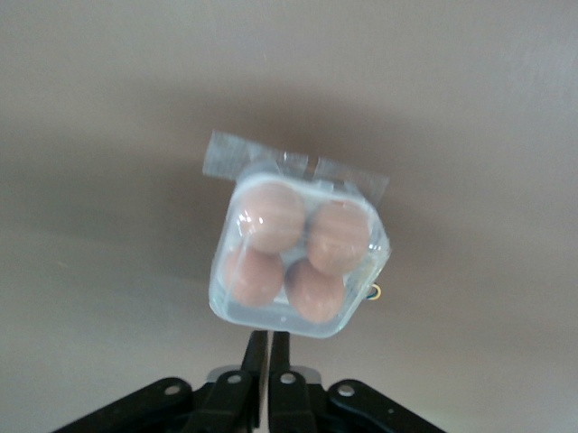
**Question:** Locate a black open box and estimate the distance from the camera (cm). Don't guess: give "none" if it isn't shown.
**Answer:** none

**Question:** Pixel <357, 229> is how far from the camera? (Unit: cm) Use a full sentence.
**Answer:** By my estimate, pixel <357, 229> is 23.1cm from the camera.

